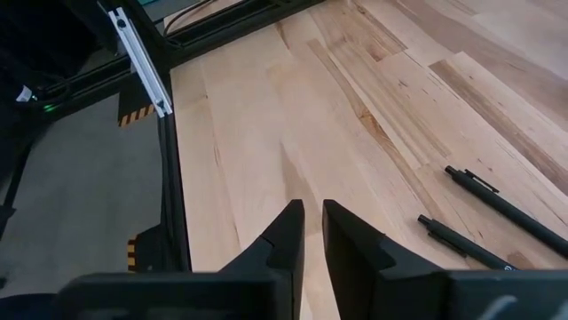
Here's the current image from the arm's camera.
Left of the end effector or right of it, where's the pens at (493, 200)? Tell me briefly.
Right.

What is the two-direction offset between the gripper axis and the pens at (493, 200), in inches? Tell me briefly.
Shift 6.0 inches right and 2.2 inches down.

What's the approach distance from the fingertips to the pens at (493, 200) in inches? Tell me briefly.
The pens at (493, 200) are 4.2 inches ahead.

